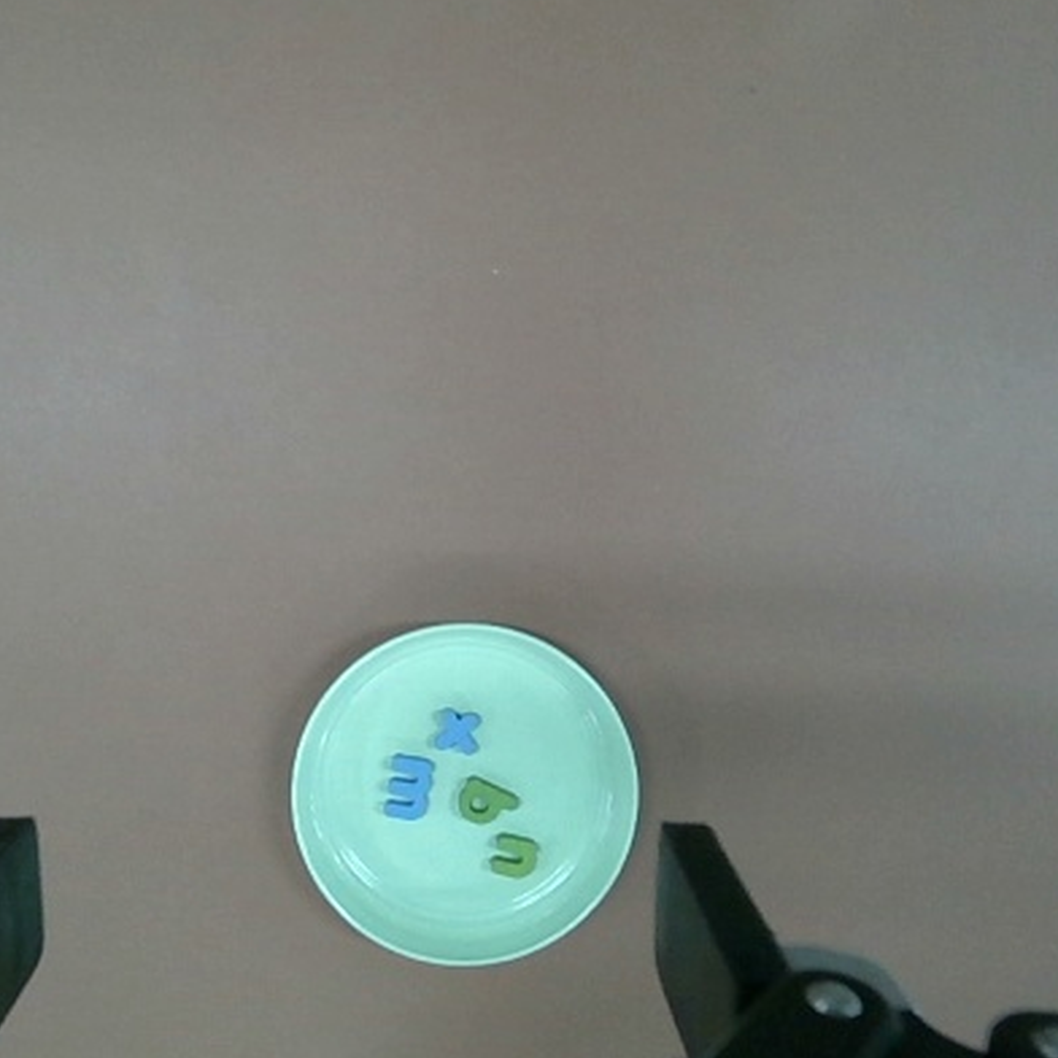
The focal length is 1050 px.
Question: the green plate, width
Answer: Around 201 mm.

